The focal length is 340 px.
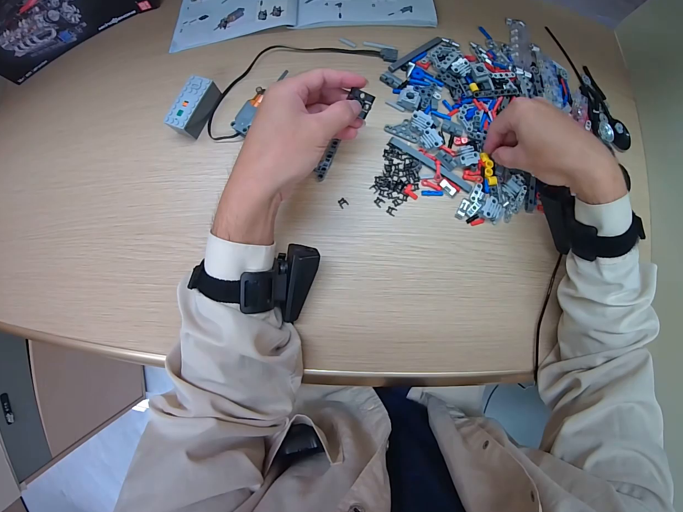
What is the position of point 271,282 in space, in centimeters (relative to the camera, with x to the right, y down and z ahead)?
(-5.7, 2.1, 27.3)

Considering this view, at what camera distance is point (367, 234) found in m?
0.35

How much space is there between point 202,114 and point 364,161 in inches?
7.80

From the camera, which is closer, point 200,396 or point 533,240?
point 200,396

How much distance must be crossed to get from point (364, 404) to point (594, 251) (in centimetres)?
31.1

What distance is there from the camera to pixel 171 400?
0.932ft

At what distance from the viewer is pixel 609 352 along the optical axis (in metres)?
0.24

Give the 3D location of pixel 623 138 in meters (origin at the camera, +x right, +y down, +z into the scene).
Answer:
(0.393, -0.178, 0.336)

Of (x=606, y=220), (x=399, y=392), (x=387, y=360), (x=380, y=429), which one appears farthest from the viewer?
(x=399, y=392)

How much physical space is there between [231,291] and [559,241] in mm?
318

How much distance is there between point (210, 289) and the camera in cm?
25.8

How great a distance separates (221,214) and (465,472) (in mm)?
291

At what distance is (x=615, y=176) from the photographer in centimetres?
19.7

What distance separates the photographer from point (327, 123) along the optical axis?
0.24m

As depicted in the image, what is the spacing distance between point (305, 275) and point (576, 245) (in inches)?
10.01

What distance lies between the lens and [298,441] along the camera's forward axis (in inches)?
11.50

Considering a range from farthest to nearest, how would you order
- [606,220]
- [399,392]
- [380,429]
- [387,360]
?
[399,392] > [387,360] > [380,429] > [606,220]

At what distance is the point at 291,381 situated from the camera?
1.095ft

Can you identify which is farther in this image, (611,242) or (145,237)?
(145,237)

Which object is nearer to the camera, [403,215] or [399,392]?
[403,215]

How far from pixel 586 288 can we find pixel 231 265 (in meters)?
0.31

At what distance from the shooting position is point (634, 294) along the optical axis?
224mm

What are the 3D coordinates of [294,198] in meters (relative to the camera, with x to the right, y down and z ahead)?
(-0.049, -0.060, 0.351)
